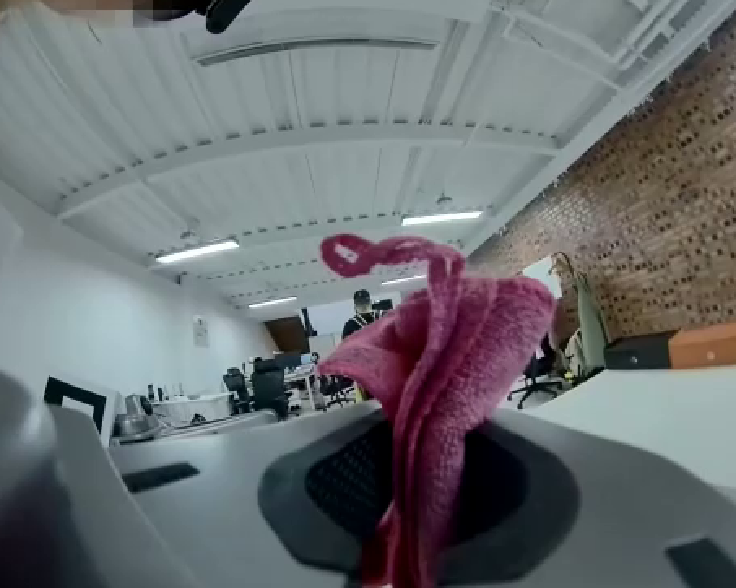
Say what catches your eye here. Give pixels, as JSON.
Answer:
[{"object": "cloth", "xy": [442, 366]}]

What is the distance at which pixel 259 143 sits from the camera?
1.88 metres

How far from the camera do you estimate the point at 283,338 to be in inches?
276.29

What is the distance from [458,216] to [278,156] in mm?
2352

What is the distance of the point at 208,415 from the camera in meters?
4.05

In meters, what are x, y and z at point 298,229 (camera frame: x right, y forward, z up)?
(-1.055, 3.593, 0.936)

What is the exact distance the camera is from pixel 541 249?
8.980 feet

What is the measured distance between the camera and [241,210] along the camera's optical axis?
2.93 metres

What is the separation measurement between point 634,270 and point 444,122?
2.40 meters

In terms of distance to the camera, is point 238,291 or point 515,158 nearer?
point 515,158

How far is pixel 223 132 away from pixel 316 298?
4.85 m

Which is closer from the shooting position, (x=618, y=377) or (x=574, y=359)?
(x=618, y=377)

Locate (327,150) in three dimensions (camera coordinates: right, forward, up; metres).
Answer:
(-0.446, 2.222, 1.402)

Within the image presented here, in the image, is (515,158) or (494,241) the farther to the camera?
(494,241)

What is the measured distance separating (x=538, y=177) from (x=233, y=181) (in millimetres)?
3690

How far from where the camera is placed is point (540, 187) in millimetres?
2503

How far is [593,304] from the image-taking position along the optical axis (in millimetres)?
1748

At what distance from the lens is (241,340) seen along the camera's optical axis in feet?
19.90
